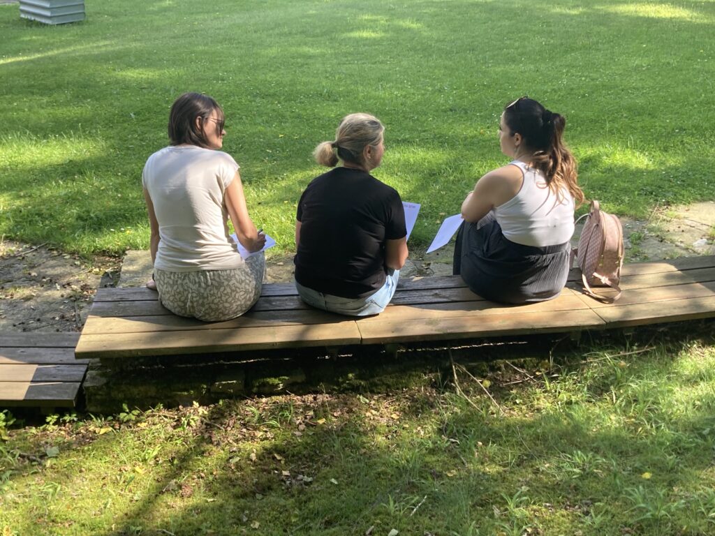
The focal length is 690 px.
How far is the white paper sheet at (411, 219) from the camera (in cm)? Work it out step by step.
Edge pixels: (404, 201), (408, 238)
True size ≈ 23.1 cm
Size in the image = √((408 - 404)² + (238 - 201)²) = 37 px
Distance from the camera = focal length × true size / size in the image = 690 × 23.1 / 37 = 430.8 cm
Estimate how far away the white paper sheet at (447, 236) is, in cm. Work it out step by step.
Edge pixels: (458, 214), (432, 251)
True size ≈ 28.0 cm
Size in the image = √((458 - 432)² + (251 - 214)²) = 45 px
Distance from the camera = focal length × true size / size in the image = 690 × 28.0 / 45 = 429.3 cm
